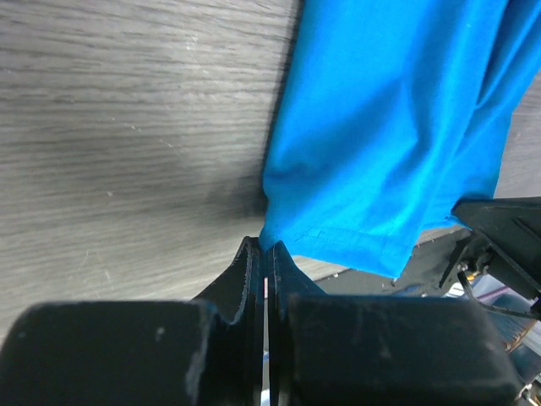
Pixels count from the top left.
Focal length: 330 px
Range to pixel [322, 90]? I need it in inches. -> 5.4 inches from the camera.
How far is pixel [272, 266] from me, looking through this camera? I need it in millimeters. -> Roughly 105 millimeters from the viewpoint.
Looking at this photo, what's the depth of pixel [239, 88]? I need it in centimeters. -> Somewhere near 12.0 centimeters.
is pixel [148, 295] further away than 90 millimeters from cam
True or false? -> True.
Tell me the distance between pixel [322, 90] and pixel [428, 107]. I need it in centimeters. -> 6.6 centimeters
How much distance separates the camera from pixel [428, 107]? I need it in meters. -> That's 0.166 meters.
